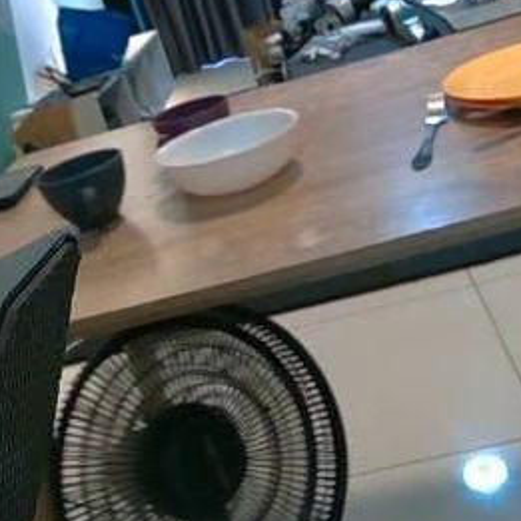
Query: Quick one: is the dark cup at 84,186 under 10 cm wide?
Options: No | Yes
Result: Yes
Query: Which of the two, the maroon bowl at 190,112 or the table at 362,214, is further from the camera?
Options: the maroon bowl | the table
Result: the maroon bowl
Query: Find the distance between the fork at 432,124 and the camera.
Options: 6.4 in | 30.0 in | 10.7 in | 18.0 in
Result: 30.0 in
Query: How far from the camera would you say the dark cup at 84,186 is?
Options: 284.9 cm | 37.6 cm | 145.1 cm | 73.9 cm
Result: 73.9 cm
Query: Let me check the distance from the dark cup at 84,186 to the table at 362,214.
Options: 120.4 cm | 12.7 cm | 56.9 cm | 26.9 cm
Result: 26.9 cm
